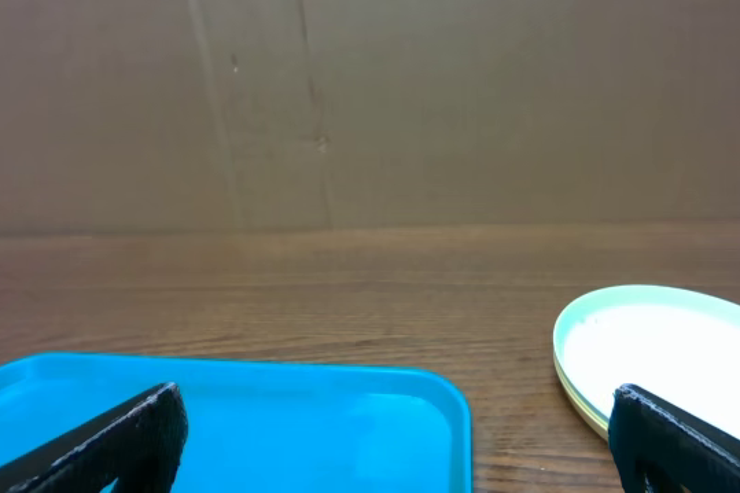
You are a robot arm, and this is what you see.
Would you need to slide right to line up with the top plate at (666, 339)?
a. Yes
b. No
a
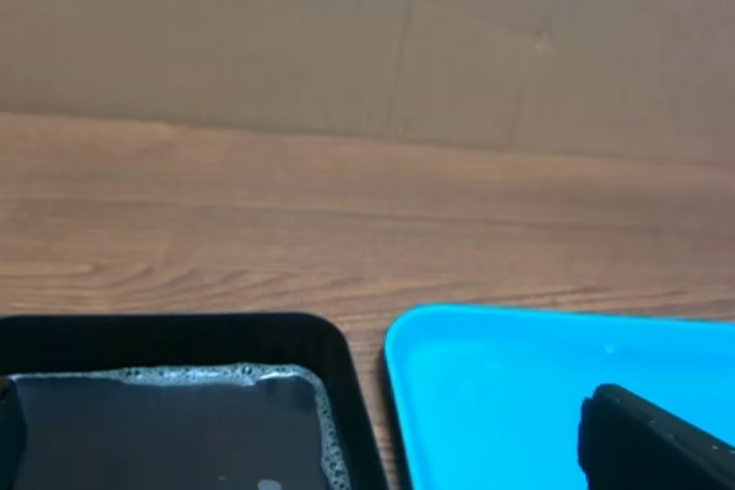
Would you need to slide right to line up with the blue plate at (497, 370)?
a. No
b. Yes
b
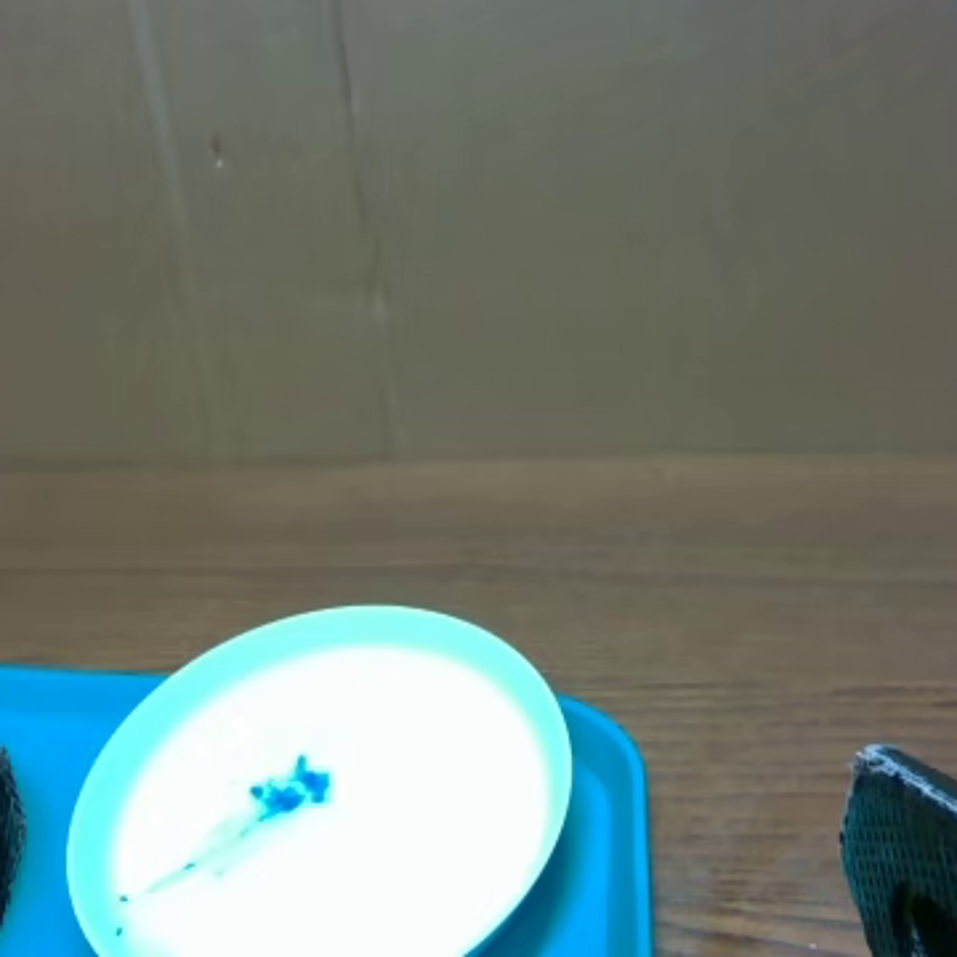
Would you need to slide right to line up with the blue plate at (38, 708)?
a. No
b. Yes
a
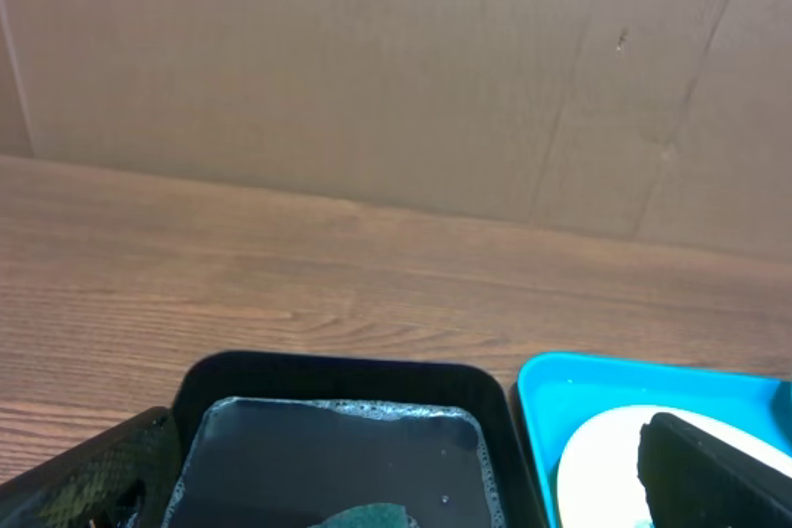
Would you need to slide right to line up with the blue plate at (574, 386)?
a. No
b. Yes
b
